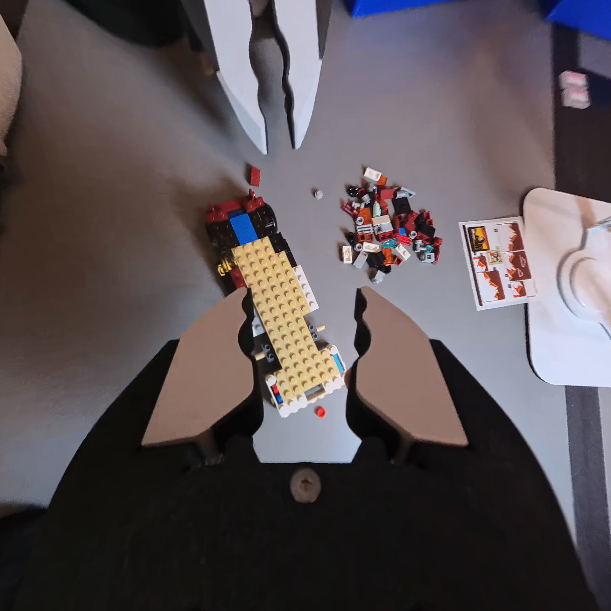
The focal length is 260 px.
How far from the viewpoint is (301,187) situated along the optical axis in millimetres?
247

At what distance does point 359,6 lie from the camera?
0.270m

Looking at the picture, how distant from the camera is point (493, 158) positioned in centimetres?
30.0

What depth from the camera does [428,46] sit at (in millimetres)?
298

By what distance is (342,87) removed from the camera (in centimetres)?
26.8

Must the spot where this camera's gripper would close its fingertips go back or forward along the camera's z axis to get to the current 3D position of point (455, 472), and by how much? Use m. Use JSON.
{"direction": "back", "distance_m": 0.089}

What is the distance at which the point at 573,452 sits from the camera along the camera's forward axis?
27.4cm

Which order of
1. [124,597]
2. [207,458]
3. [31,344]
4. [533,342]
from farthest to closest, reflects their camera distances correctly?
[533,342]
[31,344]
[207,458]
[124,597]

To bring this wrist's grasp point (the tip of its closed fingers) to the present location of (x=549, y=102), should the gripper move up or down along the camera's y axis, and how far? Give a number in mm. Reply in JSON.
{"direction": "up", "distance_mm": 253}

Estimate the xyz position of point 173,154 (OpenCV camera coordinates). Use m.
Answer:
(-0.116, -0.133, 0.225)

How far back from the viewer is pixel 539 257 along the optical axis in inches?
11.51

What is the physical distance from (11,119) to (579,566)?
36.3 cm

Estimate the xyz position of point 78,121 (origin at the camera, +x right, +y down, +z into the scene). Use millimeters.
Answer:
(-187, -152, 212)

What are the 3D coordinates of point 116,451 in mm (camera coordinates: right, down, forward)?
(-43, 33, 59)

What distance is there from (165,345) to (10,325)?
192 millimetres

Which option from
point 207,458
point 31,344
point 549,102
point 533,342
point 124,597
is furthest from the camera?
point 549,102

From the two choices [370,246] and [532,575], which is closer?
[532,575]

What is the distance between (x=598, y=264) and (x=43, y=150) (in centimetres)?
56.1

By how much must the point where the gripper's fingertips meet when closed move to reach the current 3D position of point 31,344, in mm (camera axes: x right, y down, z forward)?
(-200, 37, 43)

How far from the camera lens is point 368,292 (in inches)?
4.70

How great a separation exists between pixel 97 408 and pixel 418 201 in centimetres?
34.2

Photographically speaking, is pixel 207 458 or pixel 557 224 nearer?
pixel 207 458

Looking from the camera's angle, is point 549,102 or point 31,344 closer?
point 31,344

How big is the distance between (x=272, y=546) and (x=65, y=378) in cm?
22.6

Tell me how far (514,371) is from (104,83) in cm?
47.4

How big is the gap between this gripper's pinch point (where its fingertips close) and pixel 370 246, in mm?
132

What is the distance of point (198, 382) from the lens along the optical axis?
75mm
